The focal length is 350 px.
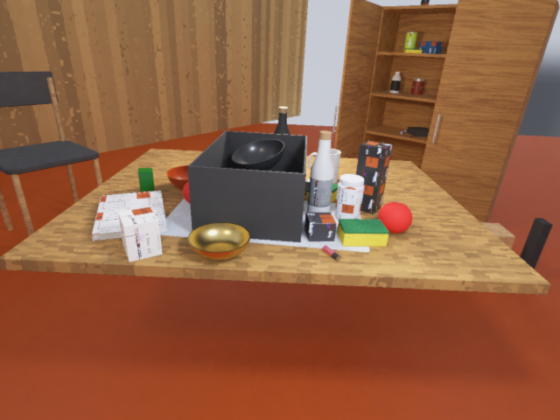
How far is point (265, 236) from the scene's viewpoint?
2.675 ft

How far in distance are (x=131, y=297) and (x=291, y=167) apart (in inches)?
37.28

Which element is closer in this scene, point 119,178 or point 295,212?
point 295,212

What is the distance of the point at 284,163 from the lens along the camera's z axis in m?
1.127

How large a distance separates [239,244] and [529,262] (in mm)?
1658

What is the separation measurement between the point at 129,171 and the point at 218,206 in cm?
59.6

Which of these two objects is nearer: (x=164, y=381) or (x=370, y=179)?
(x=370, y=179)

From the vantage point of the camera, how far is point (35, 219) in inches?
84.24

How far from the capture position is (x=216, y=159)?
99.5 cm

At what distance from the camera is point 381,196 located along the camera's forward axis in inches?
38.97

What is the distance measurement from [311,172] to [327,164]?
47 millimetres

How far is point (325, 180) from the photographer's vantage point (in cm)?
87.7

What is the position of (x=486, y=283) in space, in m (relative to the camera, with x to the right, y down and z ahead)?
(0.424, 0.152, 0.711)

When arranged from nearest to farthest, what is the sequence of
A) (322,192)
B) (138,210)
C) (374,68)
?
1. (138,210)
2. (322,192)
3. (374,68)

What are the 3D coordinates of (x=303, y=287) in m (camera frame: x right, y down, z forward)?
(0.110, 0.367, 1.637)

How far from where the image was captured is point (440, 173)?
2.103 m

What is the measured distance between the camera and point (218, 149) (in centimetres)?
100.6
